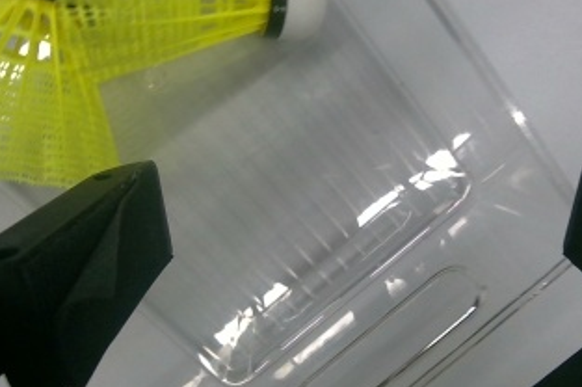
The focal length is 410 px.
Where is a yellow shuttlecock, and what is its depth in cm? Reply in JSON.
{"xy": [147, 19], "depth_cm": 11.9}
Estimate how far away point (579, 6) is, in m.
0.18
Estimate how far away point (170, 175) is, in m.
0.17
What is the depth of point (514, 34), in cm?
17.9
